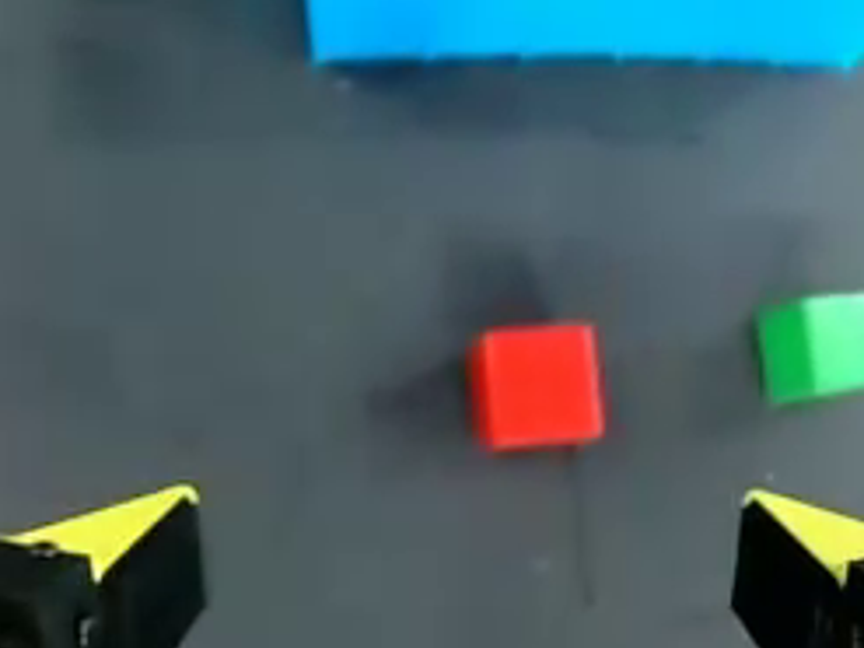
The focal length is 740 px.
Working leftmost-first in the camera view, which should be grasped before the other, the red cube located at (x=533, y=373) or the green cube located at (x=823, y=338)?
The red cube

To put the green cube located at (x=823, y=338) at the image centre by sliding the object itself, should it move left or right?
Left

